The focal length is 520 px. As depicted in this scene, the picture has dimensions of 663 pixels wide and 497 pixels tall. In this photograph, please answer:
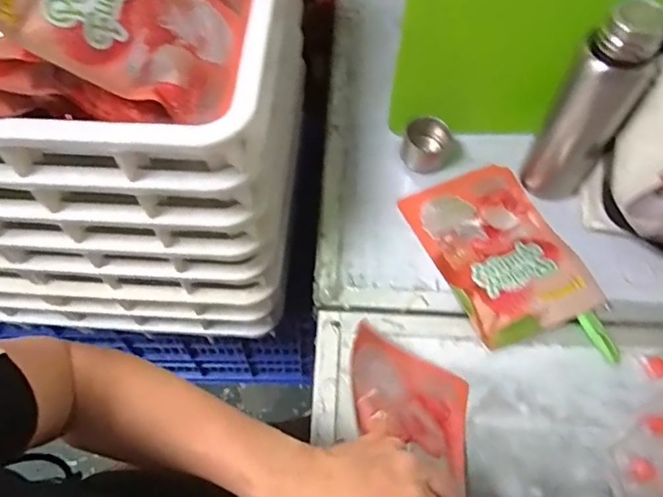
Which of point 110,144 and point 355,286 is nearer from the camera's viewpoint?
point 110,144

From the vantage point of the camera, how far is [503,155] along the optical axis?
764mm

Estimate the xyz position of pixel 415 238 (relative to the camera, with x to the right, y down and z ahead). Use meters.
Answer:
(0.106, -0.013, 0.665)

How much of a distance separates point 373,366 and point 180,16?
37.0cm

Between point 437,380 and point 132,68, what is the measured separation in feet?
1.386

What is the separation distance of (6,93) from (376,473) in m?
0.408

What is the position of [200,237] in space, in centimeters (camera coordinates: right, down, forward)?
(-14.7, -1.2, 58.3)

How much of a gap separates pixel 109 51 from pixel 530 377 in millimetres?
522

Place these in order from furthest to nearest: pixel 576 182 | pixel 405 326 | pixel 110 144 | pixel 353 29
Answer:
pixel 353 29 → pixel 576 182 → pixel 405 326 → pixel 110 144

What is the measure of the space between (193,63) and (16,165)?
0.193 m

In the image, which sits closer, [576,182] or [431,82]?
[576,182]

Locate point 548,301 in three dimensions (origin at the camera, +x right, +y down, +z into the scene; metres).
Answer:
(0.250, 0.061, 0.608)

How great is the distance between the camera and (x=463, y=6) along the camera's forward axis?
2.533 ft

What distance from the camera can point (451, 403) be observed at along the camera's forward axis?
55.3 centimetres

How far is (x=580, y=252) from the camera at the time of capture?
26.28 inches

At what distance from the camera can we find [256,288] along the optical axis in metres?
0.681

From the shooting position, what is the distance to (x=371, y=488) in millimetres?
352

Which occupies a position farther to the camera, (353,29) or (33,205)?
(353,29)

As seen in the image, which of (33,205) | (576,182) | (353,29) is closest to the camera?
(33,205)

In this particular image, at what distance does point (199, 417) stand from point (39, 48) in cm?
29.9

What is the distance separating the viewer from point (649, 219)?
0.616m

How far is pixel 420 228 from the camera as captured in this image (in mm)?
672

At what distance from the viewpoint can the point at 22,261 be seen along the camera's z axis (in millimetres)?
625
